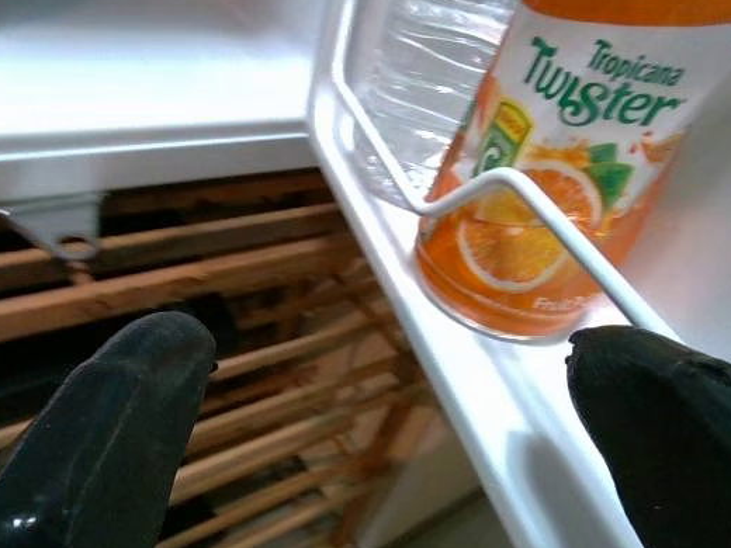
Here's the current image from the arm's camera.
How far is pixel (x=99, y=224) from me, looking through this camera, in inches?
~9.9 inches
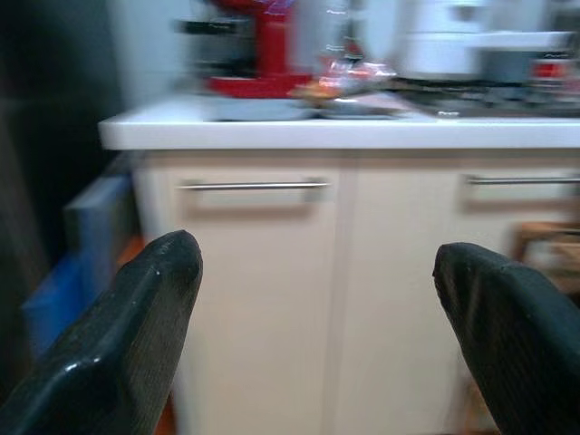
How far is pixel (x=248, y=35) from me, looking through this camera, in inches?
~33.3 inches
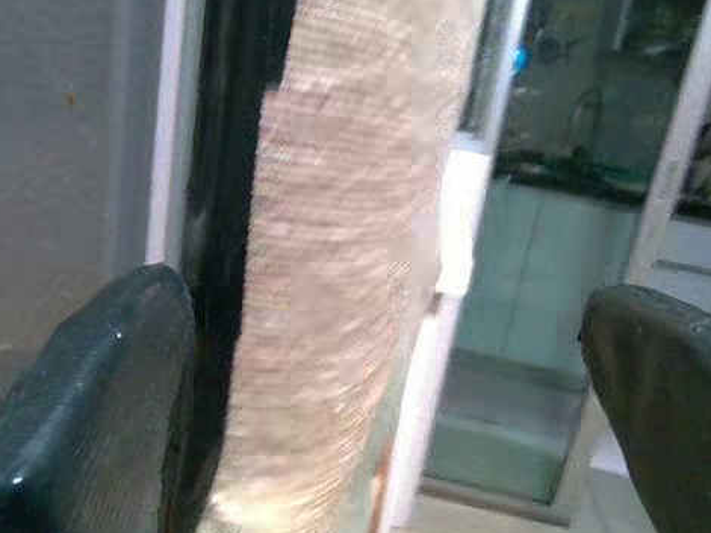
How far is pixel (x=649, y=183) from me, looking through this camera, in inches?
~44.9 inches
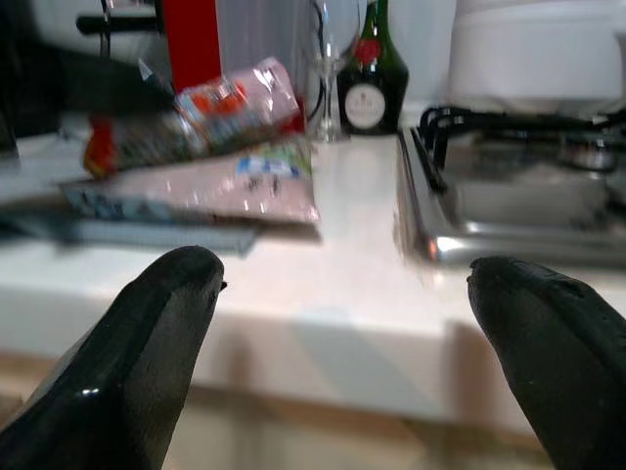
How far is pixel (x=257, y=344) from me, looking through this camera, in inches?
~5.4 inches
